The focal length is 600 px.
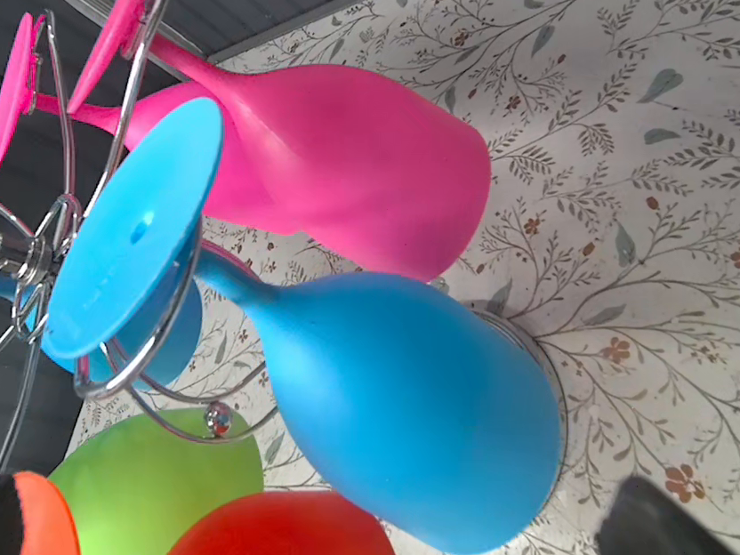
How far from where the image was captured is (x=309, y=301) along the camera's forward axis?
7.57 inches

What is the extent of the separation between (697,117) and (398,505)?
1.136ft

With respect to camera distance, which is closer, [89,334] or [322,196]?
[89,334]

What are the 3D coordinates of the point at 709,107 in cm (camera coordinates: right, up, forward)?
(22.8, 11.1, 41.7)

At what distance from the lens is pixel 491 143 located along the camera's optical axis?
52.4cm

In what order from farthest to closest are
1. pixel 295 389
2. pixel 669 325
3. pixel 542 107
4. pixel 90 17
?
pixel 90 17 → pixel 542 107 → pixel 669 325 → pixel 295 389

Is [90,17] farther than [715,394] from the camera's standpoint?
Yes

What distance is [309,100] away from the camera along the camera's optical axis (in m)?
0.260

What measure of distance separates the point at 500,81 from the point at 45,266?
428 mm

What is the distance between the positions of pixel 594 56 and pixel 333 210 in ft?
1.040

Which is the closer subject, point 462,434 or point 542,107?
point 462,434

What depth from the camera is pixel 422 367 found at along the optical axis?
19.7cm

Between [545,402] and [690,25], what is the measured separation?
347 mm

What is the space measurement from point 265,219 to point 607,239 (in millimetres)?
253

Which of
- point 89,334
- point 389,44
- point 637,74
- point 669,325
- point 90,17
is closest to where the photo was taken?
point 89,334

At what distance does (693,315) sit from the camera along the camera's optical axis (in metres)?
0.392

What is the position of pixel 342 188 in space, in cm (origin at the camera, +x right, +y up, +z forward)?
(-1.4, 4.0, 27.2)

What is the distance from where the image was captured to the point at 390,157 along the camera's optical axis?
0.274 meters

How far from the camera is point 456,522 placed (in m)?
0.224

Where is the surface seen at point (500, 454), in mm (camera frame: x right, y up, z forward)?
(41, -52, 215)

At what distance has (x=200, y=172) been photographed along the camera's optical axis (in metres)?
0.143

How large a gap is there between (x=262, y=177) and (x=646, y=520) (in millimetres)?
215

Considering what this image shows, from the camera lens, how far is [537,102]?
506mm
